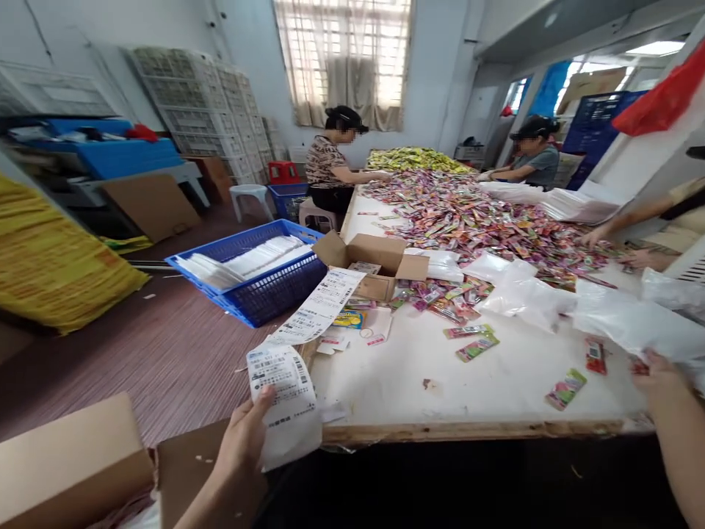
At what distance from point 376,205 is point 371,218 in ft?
0.745

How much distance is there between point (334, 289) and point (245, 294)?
80.5 centimetres

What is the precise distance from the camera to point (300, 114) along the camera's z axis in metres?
3.930

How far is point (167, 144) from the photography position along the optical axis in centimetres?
232.1

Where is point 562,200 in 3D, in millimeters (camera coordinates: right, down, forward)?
(1112, -450, 1084)

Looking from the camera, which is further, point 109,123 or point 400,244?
point 109,123

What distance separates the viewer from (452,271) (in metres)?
0.681

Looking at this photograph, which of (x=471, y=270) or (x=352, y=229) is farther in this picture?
(x=352, y=229)

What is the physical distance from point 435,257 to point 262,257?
104.8 cm

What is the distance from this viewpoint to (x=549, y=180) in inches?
62.13

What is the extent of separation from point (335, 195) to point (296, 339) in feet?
4.909

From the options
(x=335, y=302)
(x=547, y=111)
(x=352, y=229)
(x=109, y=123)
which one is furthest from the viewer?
(x=547, y=111)

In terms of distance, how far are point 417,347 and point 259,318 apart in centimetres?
105.8

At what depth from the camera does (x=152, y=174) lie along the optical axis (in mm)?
2209

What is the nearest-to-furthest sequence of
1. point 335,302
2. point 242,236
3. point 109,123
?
point 335,302
point 242,236
point 109,123

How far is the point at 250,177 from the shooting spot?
362.8 cm

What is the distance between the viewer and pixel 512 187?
50.69 inches

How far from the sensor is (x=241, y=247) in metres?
1.520

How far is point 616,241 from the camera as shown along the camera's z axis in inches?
39.56

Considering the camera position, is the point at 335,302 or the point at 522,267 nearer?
the point at 335,302

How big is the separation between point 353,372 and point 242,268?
3.766 feet

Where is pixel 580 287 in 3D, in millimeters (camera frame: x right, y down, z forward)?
(623, 84, 557)

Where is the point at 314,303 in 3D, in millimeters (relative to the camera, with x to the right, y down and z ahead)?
(-76, 107, 502)
